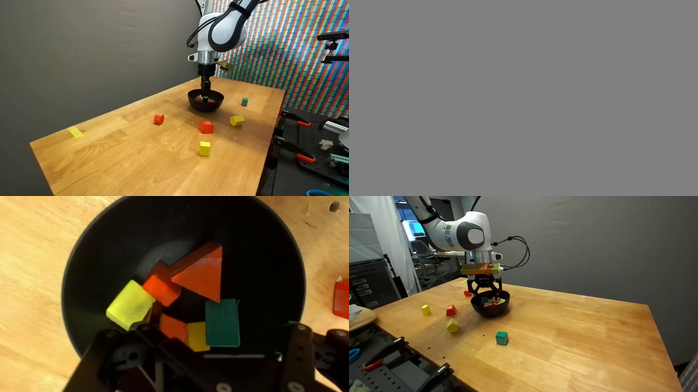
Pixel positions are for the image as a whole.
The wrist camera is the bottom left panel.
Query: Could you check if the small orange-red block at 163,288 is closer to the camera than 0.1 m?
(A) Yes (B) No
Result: B
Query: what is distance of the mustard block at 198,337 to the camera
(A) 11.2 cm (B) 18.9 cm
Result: B
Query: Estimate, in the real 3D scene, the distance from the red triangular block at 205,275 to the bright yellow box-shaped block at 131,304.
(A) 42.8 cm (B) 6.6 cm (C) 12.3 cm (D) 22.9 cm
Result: B
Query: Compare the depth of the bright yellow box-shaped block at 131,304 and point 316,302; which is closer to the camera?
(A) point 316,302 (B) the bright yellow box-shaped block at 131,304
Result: B
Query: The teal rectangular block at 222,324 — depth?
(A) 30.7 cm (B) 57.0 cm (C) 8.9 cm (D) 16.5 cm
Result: D
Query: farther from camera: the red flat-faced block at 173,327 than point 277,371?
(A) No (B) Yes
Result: B
